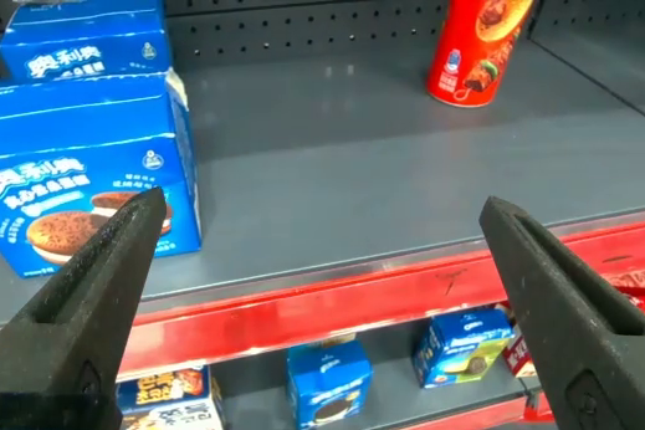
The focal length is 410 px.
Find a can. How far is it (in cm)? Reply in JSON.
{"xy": [482, 26], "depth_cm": 33.1}
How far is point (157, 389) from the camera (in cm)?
43.5
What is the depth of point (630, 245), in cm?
30.1
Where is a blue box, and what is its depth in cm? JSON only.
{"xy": [57, 147], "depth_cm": 19.4}
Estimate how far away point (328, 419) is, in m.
0.551
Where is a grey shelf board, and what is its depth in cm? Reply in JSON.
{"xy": [353, 169], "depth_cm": 32.4}
